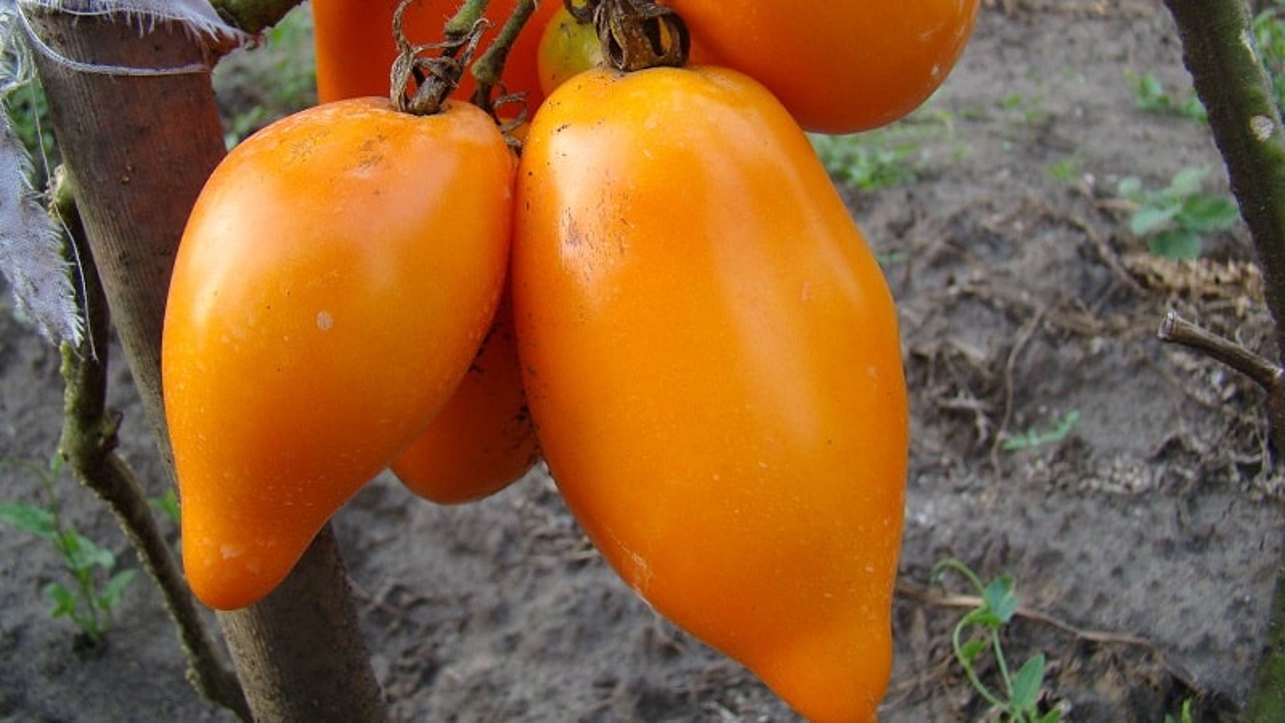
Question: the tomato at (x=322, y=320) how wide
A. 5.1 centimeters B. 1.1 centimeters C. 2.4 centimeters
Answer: A. 5.1 centimeters

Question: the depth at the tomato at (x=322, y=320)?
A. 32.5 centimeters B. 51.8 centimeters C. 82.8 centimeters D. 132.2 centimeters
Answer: A. 32.5 centimeters

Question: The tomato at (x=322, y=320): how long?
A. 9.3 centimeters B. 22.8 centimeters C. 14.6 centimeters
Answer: A. 9.3 centimeters

